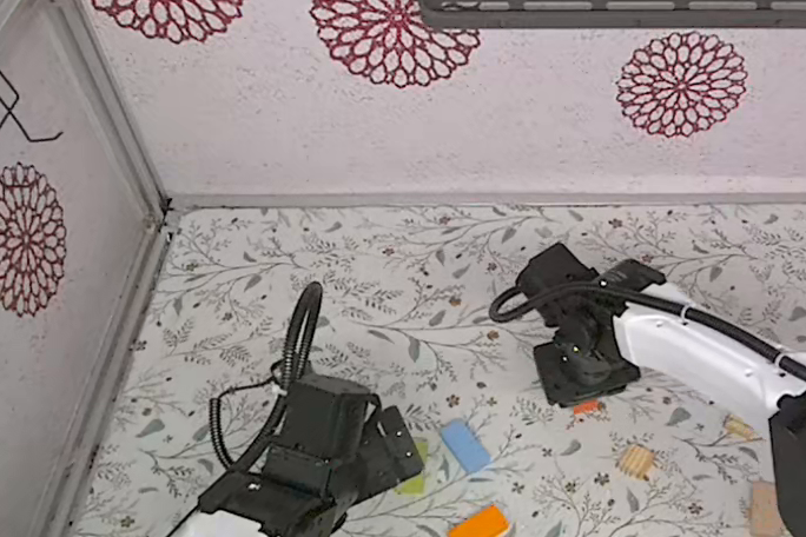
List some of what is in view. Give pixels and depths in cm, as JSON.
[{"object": "orange wood block", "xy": [468, 535], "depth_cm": 92.6}, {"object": "blue wood block", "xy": [469, 449], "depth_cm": 98.3}]
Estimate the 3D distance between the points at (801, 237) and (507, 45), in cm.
47.8
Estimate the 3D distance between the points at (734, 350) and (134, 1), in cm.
82.6
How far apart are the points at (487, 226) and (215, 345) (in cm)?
38.7
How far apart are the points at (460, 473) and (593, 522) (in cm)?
15.7
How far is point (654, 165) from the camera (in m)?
1.253
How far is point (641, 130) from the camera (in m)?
1.211
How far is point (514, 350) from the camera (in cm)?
108.2
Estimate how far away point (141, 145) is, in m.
1.198
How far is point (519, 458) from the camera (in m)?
0.987
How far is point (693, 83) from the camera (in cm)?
115.1
